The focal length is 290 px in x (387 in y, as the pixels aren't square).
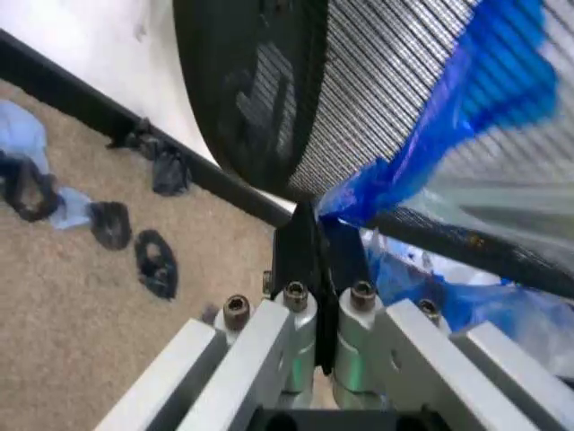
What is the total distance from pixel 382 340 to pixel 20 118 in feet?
1.474

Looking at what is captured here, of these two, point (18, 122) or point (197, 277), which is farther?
point (197, 277)

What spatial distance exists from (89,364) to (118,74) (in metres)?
0.280

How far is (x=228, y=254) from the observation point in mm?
554

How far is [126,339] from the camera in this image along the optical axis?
36.0cm

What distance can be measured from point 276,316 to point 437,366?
3.9 cm

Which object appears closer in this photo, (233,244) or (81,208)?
(81,208)

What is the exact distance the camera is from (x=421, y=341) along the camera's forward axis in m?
0.067

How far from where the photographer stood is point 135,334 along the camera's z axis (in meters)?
0.371

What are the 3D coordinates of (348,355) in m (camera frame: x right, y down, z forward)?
(0.019, 0.031, 0.088)

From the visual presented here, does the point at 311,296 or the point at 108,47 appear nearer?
the point at 311,296

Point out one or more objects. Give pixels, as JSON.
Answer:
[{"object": "bag", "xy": [430, 153]}]

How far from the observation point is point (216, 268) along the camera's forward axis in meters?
0.519

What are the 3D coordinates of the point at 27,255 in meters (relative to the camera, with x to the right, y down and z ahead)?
(-0.281, 0.031, 0.314)

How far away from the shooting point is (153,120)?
45.4 centimetres

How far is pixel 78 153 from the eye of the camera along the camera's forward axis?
39.8 cm

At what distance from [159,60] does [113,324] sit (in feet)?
0.874

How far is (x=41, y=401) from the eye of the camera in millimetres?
281
